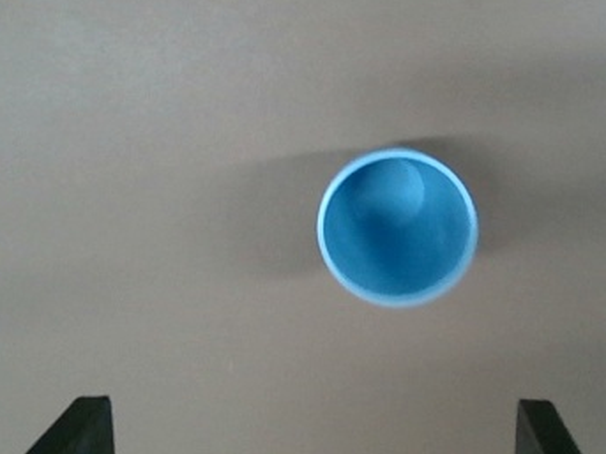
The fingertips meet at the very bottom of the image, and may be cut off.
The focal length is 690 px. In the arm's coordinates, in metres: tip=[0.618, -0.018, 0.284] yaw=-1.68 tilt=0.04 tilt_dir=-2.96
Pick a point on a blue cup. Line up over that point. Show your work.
Blue cup: at (396, 221)
Going straight down, the gripper lands at: (332, 266)
Offset right in the picture ≈ 0.038 m
Offset up in the picture ≈ 0.002 m
Picture right, in the arm's axes = (cos(yaw), sin(yaw)) = (cos(-1.68), sin(-1.68)) = (-0.109, -0.994)
Picture up, in the arm's axes = (-sin(yaw), cos(yaw)) = (0.994, -0.109)
Move = offset right · picture right + offset up · picture up = 0.038 · (-0.109, -0.994) + 0.002 · (0.994, -0.109) = (-0.002, -0.038) m
New position = tip + move = (0.618, -0.018) + (-0.002, -0.038) = (0.616, -0.056) m
Length of the move = √((-0.002)² + (-0.038)²) = 0.038 m
Lined up to begin with (within 0.02 m)? 0.038 ≥ 0.02, so no
